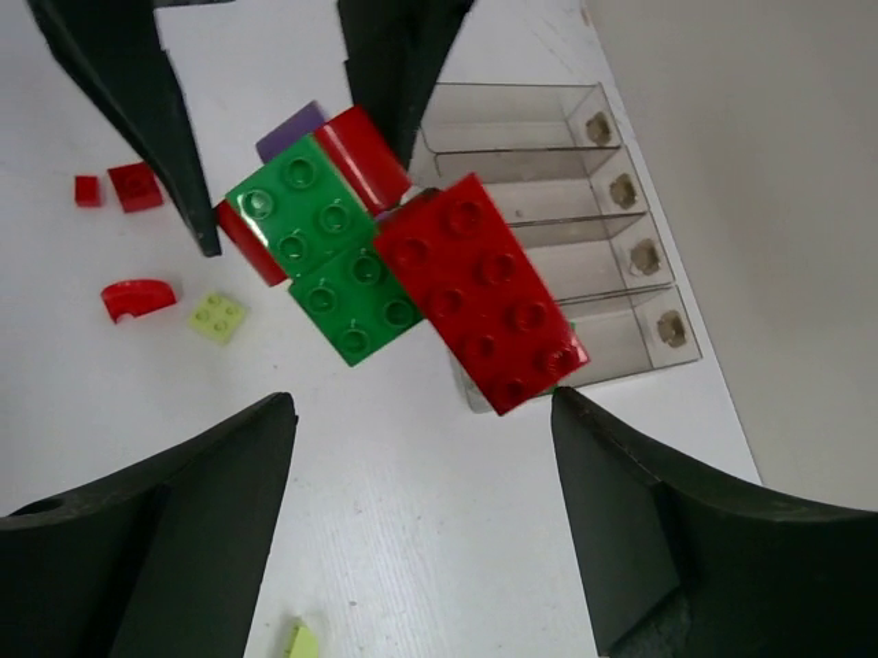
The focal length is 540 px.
TCP lateral offset to the thin green lego located at x=217, y=315 (m; count right as positive): -0.17
the purple brick located at x=309, y=117 vs the green brick located at x=297, y=202 nearest fingers: green brick
the red plastic two-by-four lego brick located at x=449, y=247 separation from fingertips (m): 0.04
